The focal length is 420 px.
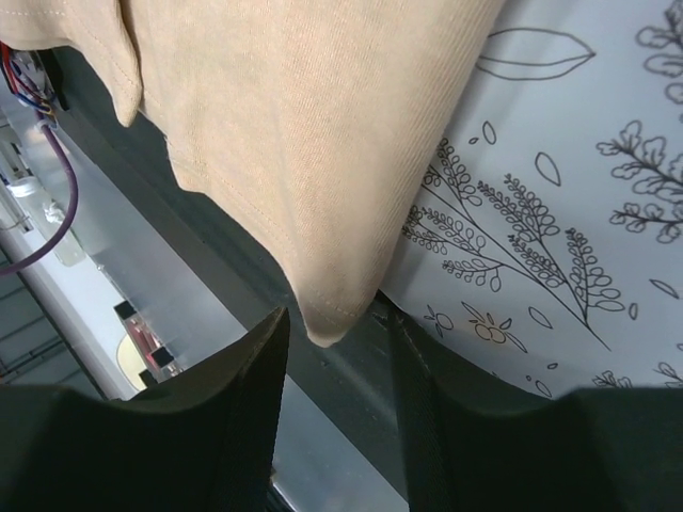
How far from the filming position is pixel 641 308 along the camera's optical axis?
0.08 meters

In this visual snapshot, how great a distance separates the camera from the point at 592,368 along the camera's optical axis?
0.306ft

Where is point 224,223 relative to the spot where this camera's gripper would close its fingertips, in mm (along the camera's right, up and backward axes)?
(-56, 37, -54)

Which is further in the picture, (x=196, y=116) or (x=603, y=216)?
(x=196, y=116)

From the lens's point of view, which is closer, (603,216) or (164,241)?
(603,216)

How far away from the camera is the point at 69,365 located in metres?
2.02

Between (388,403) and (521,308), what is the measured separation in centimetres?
9.7

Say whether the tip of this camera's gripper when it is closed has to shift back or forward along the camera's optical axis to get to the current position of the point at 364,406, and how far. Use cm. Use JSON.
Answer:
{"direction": "forward", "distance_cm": 5.0}

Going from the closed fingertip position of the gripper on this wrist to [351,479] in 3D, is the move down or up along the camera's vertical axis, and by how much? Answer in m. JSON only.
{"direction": "down", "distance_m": 0.128}

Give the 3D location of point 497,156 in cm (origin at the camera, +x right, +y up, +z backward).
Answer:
(3.1, 2.1, -8.3)

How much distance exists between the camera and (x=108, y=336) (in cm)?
187.4

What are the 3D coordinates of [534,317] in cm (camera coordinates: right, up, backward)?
(4.5, -1.3, -9.8)

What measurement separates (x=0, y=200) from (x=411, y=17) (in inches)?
53.47

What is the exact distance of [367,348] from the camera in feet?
0.55

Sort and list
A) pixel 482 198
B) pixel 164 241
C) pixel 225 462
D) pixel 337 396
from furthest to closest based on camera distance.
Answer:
1. pixel 164 241
2. pixel 337 396
3. pixel 482 198
4. pixel 225 462

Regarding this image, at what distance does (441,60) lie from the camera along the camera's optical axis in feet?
0.24

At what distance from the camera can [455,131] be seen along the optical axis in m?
0.09

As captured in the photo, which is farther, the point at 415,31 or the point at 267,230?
the point at 267,230

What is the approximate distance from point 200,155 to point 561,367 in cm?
14.2

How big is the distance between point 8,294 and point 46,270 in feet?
1.02

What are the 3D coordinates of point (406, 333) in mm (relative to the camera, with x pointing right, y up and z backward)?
(18, -20, -115)

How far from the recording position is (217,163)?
0.526 ft

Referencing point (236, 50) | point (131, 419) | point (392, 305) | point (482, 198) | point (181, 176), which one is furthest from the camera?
point (181, 176)

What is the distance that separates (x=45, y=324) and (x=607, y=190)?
2.46 m

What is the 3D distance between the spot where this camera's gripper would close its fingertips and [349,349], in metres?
0.04

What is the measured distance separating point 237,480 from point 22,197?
81.5 cm

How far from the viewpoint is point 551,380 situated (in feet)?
0.34
